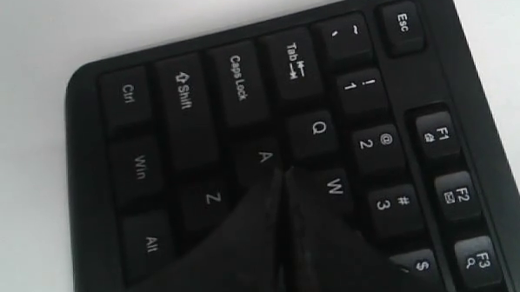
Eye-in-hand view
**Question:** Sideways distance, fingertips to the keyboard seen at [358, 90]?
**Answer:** About 25 mm to the right, I think.

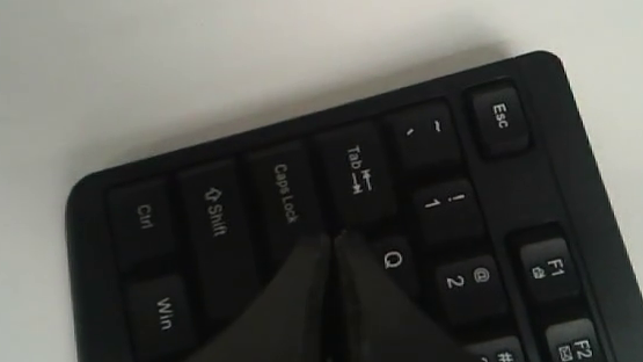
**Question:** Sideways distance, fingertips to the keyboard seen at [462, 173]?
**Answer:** About 34 mm to the right, I think.

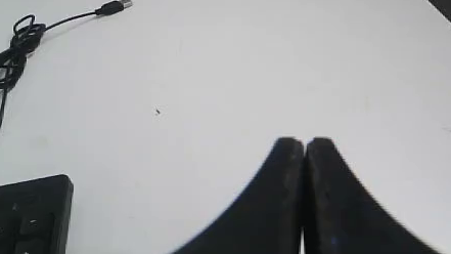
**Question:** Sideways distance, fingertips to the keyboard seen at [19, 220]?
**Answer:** About 163 mm to the left, I think.

